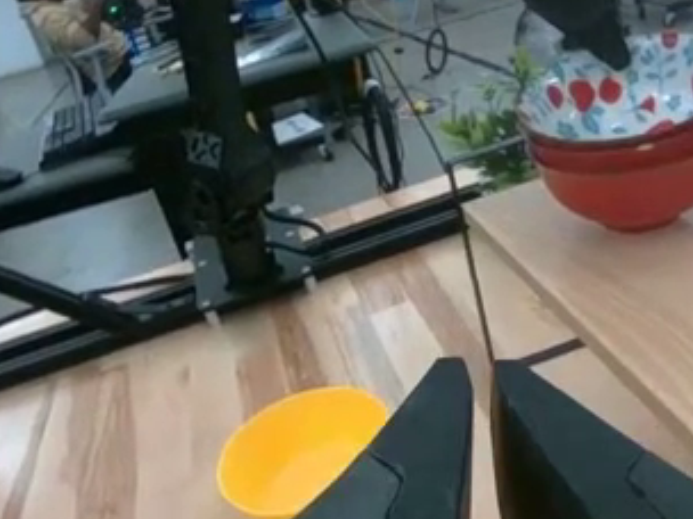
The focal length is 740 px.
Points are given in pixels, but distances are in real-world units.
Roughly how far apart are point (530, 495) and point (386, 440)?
0.057 feet

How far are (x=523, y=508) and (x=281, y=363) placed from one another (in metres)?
0.599

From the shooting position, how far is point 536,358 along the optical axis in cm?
57.6

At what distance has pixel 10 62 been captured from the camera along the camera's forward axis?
5.086 metres

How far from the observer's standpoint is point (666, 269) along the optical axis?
37.1cm

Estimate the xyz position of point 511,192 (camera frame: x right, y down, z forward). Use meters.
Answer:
(0.115, -0.046, 0.505)

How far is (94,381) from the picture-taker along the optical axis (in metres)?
0.736

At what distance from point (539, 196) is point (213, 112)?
328mm

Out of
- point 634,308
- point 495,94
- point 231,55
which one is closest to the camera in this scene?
point 634,308

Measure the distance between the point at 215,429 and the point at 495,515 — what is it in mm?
253

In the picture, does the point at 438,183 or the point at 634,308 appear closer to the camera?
the point at 634,308

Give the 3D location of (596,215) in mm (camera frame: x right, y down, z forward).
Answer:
(140, -25, 405)

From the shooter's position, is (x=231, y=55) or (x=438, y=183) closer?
(x=231, y=55)

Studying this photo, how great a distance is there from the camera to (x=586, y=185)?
1.280ft

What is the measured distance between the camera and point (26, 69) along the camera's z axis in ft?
16.836

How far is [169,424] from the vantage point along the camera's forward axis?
2.081 ft

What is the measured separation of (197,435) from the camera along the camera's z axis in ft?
2.001

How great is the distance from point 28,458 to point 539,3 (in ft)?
1.778

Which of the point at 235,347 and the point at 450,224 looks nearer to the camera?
the point at 235,347

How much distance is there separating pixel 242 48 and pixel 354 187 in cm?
181.6

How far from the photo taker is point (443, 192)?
89.8 cm

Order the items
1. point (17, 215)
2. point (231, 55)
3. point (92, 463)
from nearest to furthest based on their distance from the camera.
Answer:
point (92, 463), point (231, 55), point (17, 215)

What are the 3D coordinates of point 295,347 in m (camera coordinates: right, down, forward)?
(-0.045, 0.081, 0.693)
